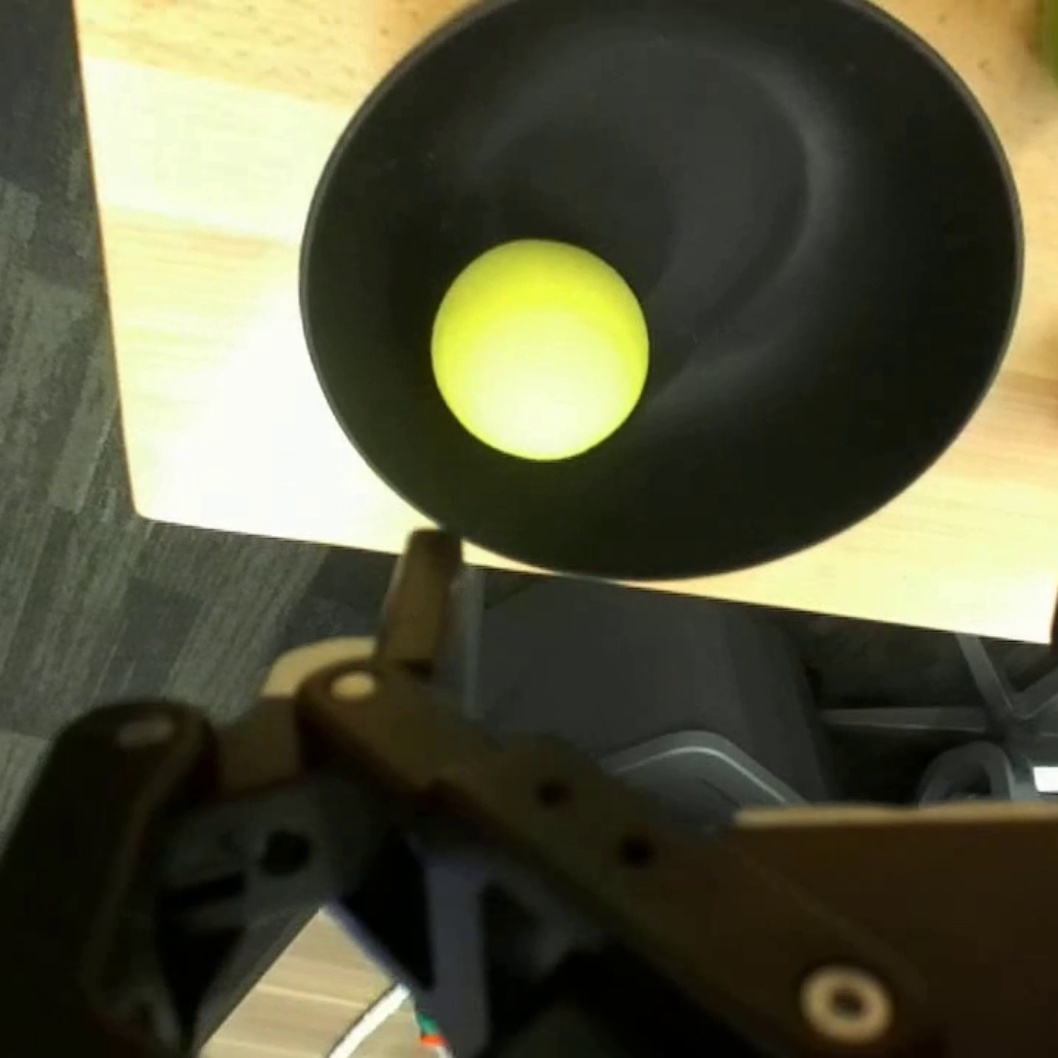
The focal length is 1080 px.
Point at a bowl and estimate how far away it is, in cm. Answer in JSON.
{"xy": [851, 310], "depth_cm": 29.9}
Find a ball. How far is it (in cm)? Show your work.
Pixel: (538, 348)
Opposite edges: (540, 240), (540, 460)
Apparent size = 460 - 240 = 220 px
Real size ~ 5.6 cm
Distance = focal length * real size / apparent size = 1080 * 5.6 / 220 = 27.5 cm
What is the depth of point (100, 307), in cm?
127.7
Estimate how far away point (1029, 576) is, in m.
0.40
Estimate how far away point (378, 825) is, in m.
0.12
